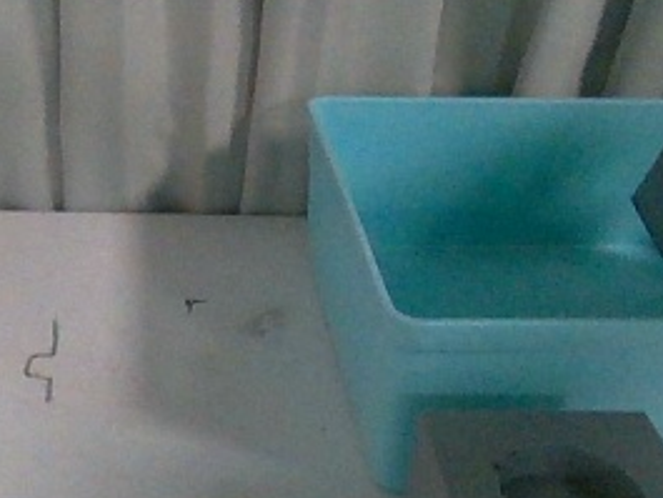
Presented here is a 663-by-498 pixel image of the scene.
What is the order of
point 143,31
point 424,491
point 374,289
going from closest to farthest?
point 424,491
point 374,289
point 143,31

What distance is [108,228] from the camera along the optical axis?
0.650 metres

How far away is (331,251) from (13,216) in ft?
0.786

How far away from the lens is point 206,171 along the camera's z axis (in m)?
0.666

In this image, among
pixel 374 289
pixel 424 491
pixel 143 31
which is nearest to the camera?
pixel 424 491

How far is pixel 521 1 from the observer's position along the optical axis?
64.4 cm

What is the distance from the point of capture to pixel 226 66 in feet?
2.029

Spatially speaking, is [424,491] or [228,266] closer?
[424,491]

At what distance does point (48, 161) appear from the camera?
2.100ft

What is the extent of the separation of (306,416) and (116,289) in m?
0.151

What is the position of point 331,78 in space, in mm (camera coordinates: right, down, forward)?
(-1, -104, 624)

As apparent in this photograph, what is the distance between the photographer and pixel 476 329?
1.366 feet

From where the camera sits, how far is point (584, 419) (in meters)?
0.409

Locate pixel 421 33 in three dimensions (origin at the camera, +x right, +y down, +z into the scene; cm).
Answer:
(5.2, -13.0, 62.1)

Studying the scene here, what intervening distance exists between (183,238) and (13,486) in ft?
0.790

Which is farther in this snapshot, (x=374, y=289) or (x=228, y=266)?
(x=228, y=266)

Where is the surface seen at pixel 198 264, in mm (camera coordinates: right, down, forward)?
(-84, 9, 625)

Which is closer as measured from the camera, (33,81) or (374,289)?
(374,289)

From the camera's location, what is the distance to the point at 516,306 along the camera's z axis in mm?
620

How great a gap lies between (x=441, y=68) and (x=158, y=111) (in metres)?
0.181

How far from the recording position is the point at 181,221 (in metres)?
0.670

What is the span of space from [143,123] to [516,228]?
0.251m

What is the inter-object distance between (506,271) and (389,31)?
167 millimetres
